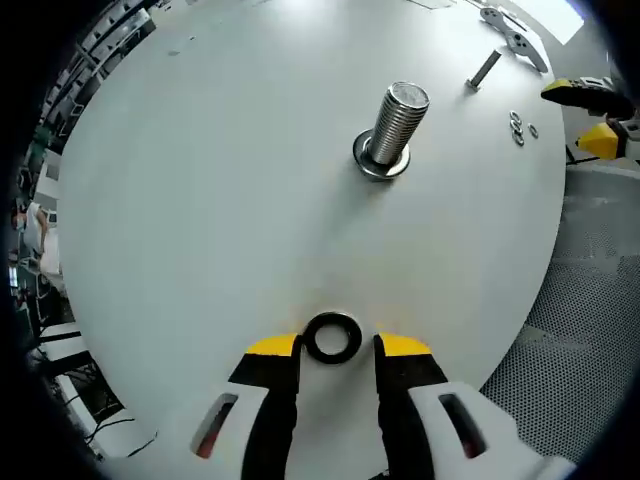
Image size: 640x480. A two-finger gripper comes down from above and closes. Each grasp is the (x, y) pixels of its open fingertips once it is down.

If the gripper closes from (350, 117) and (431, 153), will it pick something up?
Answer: Yes

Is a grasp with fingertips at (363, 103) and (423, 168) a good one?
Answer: Yes

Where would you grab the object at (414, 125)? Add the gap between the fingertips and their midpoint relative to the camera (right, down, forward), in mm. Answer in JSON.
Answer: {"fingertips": [[350, 113], [432, 157]], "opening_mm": 49, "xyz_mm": [30, -57, 96]}

